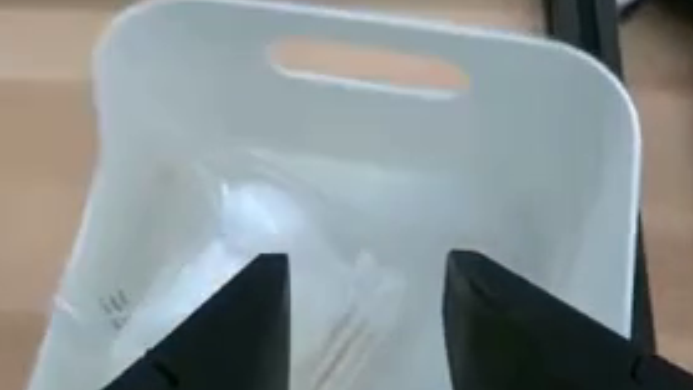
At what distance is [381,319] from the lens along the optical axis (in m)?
0.25

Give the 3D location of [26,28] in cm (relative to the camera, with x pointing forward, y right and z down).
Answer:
(30.8, -12.6, -6.5)

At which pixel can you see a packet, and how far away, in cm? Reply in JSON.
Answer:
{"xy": [309, 276], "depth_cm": 24.9}

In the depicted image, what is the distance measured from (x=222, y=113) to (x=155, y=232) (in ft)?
0.14

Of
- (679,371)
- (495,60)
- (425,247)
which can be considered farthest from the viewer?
(425,247)

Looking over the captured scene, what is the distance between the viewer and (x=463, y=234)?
26.1 centimetres

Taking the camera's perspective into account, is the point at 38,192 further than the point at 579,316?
Yes

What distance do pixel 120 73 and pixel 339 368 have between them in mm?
109

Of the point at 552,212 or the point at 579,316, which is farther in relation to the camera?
the point at 552,212

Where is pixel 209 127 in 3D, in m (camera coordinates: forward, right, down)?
(0.264, -0.045, -0.022)

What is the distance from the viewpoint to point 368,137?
263 mm

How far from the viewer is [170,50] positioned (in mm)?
225

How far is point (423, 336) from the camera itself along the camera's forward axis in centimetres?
25.0

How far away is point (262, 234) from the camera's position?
0.24 metres

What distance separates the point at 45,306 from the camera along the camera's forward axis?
268 millimetres

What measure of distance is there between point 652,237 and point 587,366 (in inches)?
8.44

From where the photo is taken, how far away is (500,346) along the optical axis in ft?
0.28

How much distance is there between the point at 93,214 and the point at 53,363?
0.134 feet
